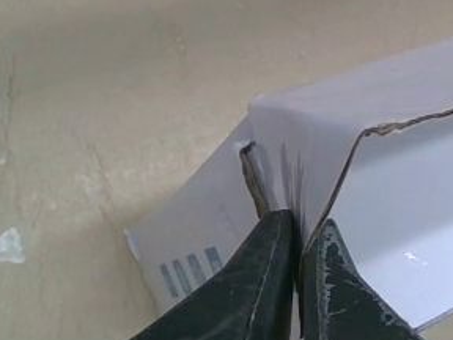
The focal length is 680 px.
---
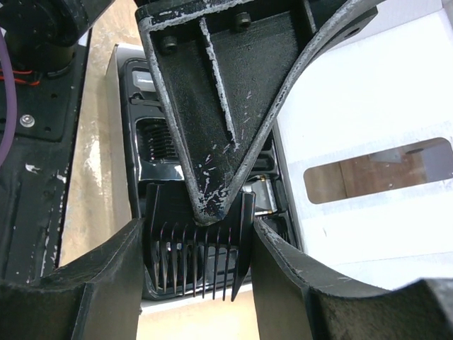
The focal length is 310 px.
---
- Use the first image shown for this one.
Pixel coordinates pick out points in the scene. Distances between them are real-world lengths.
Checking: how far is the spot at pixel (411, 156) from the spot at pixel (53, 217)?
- Somewhere around 22.5 centimetres.
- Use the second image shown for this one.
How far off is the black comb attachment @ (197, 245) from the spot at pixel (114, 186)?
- That's roughly 23.0 centimetres.
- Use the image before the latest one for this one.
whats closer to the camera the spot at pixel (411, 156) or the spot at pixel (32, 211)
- The spot at pixel (411, 156) is nearer the lens.
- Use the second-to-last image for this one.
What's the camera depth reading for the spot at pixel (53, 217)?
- 35.4 centimetres from the camera.
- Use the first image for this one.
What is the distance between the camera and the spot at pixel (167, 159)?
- Roughly 37.2 centimetres.
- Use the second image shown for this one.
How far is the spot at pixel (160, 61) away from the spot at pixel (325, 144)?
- Around 30.4 centimetres.
